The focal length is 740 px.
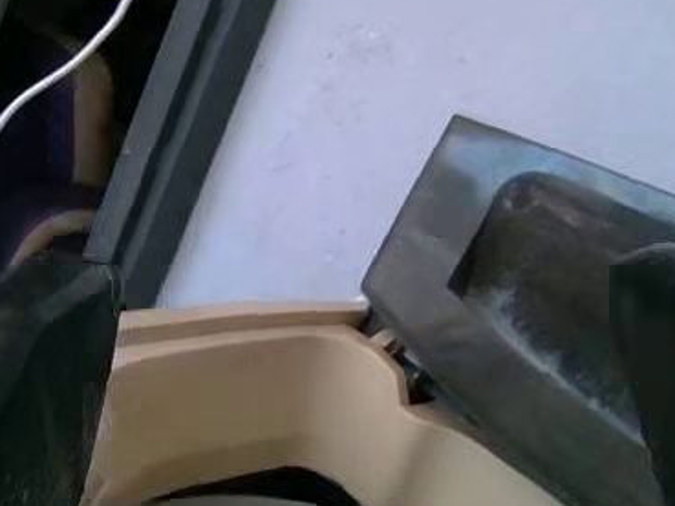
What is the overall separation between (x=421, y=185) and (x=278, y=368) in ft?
0.487

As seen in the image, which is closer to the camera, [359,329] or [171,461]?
[171,461]

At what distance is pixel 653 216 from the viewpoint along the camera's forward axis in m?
0.414

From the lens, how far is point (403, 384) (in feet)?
1.538

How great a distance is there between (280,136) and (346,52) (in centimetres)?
11.4

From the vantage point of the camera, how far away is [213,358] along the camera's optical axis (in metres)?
0.409

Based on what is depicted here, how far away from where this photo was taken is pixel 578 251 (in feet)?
1.431

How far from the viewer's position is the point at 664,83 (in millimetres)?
600

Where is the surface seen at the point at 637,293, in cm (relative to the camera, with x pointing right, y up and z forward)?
(3.8, -0.5, 9.7)

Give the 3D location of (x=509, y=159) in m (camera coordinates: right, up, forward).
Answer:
(0.106, 0.058, 0.462)

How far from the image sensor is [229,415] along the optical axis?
43.2 centimetres

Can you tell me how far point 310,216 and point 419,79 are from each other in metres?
0.177

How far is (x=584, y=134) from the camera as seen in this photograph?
0.630 meters

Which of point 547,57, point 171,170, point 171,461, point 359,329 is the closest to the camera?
point 171,461

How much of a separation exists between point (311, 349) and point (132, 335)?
12.9 cm

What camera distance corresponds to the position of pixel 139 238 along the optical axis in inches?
32.91

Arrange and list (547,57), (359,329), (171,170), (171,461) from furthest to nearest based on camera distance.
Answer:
(171,170), (547,57), (359,329), (171,461)

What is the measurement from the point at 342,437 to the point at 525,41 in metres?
0.399

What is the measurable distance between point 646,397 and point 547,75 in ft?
1.965

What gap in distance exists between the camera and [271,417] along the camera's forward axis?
460 millimetres

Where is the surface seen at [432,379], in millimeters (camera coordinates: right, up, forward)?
(60, -79, 476)

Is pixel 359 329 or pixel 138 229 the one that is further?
pixel 138 229

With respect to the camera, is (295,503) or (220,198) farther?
(220,198)
